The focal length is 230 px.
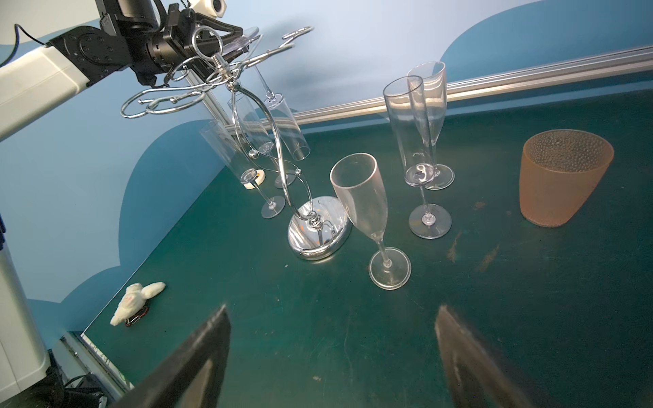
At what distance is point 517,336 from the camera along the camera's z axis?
272 mm

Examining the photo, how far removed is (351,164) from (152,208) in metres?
0.77

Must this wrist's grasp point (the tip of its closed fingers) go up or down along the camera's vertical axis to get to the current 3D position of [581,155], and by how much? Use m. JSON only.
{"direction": "up", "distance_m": 0.087}

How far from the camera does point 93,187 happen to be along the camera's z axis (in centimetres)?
62.5

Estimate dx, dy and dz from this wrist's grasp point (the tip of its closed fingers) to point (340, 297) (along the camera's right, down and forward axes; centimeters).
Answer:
(2.2, 12.3, 28.7)

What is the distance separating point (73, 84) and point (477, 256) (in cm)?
62.9

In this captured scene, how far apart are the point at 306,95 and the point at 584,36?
62.7 centimetres

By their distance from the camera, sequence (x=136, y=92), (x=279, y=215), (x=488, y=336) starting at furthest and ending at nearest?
1. (x=136, y=92)
2. (x=279, y=215)
3. (x=488, y=336)

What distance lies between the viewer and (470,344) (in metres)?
0.07

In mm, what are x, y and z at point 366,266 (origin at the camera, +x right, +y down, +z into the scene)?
(66, 132, 401)

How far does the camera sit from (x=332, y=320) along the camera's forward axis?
36.1cm

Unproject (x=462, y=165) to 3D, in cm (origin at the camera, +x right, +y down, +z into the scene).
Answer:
(27.4, -3.9, 46.9)

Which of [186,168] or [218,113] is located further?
[218,113]

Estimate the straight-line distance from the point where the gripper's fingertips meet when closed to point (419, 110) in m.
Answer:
0.24

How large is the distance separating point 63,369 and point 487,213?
2.999 ft

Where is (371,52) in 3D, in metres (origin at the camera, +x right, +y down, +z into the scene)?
(0.106, -0.313, 0.575)

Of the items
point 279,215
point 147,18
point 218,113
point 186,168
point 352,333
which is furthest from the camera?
point 218,113

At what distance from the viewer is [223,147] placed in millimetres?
472

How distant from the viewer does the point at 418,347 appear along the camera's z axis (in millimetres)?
299

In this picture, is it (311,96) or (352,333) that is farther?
(311,96)

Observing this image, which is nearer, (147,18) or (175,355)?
(175,355)

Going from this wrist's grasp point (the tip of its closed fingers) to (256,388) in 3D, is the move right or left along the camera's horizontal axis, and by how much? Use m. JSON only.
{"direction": "left", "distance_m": 0.105}

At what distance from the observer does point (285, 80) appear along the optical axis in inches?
28.33

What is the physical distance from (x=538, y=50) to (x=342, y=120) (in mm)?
466

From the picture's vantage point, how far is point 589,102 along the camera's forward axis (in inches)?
17.80

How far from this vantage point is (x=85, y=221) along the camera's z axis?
24.12 inches

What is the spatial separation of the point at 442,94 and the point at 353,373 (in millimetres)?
393
